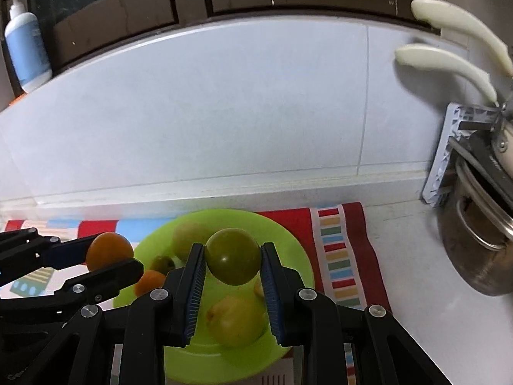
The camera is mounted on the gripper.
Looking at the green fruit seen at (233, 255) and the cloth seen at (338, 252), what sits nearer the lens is the green fruit.
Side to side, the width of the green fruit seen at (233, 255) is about 1.1 inches.
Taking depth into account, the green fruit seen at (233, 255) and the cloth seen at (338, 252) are 7.8 inches apart.
